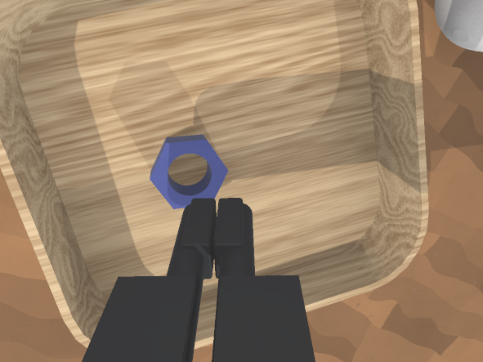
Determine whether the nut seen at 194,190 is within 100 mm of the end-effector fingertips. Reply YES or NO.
YES

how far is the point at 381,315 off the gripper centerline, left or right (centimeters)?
10.3 cm right

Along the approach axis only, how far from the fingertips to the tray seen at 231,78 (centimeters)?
Approximately 7.1 cm

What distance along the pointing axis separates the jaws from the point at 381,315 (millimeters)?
Approximately 59 mm

